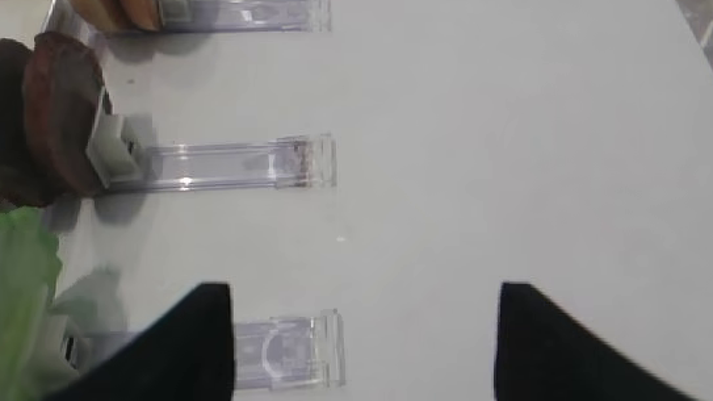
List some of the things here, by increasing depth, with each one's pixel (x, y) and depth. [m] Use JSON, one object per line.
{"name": "clear plastic rail", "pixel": [294, 351], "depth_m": 0.333}
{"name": "clear plastic rail", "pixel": [285, 162], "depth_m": 0.410}

